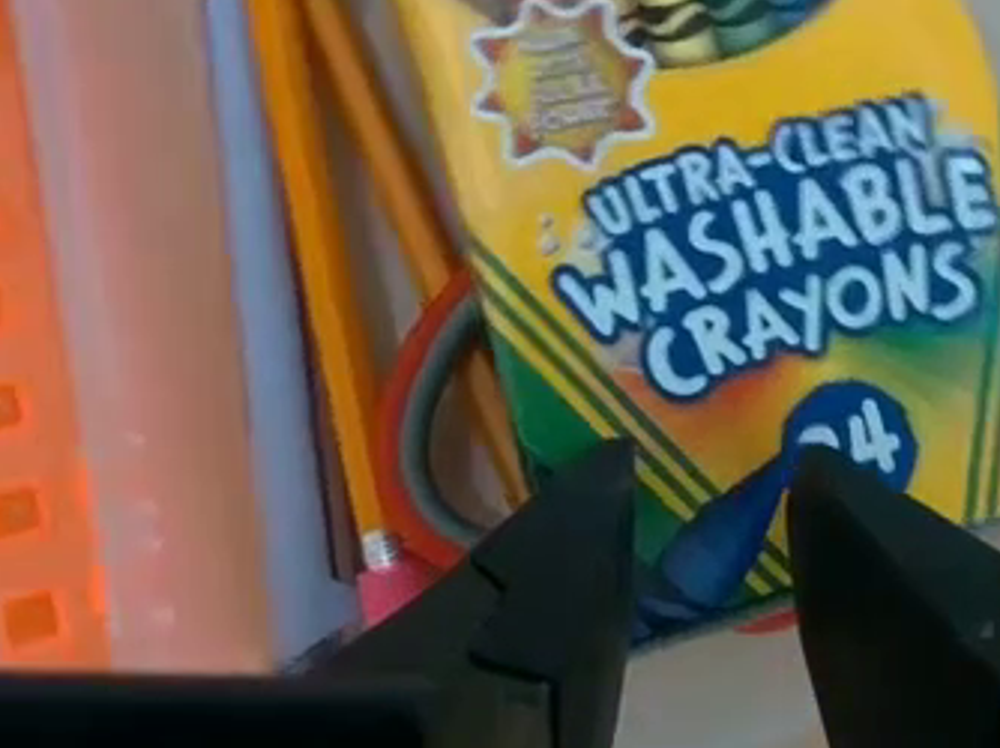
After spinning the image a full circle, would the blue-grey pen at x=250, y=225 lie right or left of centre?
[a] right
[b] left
b
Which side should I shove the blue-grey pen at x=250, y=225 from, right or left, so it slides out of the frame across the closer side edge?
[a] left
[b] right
b
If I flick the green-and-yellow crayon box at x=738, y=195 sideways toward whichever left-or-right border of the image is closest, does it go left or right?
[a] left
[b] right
b
